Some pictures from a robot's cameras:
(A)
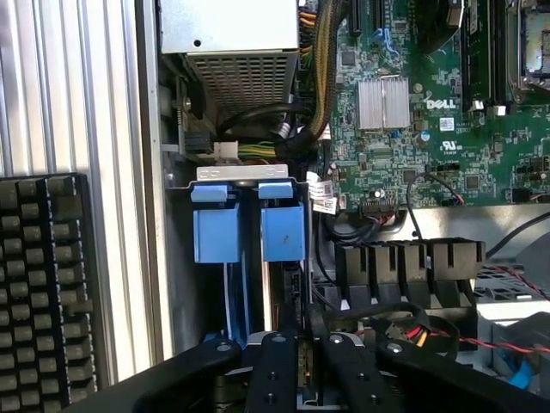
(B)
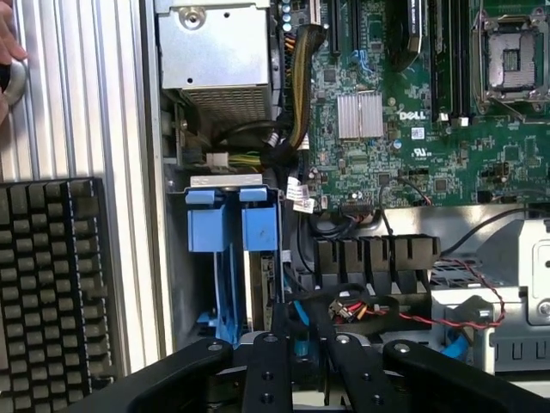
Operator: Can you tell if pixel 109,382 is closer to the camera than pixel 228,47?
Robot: no
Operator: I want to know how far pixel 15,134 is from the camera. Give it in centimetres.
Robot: I'd estimate 36.7 cm.
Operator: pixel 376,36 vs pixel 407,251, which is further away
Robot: Probably pixel 376,36.
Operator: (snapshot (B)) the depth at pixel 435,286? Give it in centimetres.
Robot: I'd estimate 28.3 cm.
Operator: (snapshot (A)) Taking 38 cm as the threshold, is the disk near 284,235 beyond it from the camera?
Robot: no
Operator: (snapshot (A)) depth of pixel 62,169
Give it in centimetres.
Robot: Close to 32.1 cm.
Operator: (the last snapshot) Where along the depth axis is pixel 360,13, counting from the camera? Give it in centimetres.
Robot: About 33.7 cm.
